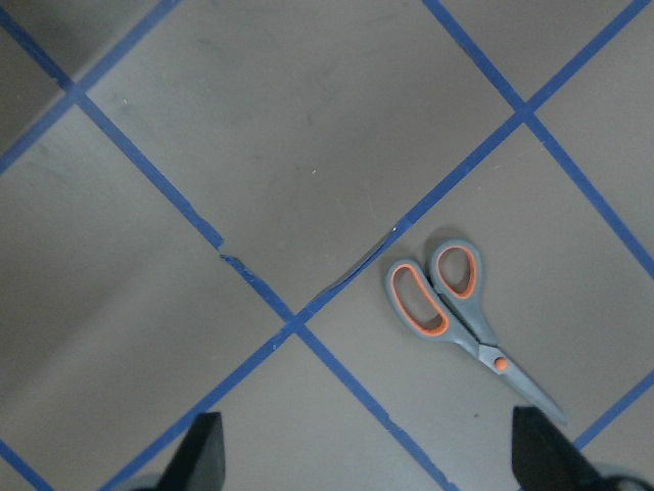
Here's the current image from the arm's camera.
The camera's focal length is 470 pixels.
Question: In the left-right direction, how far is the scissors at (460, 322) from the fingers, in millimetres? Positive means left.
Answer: -88

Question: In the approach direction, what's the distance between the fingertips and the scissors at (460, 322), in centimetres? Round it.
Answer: 21

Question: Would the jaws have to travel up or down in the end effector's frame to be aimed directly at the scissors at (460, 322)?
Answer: down

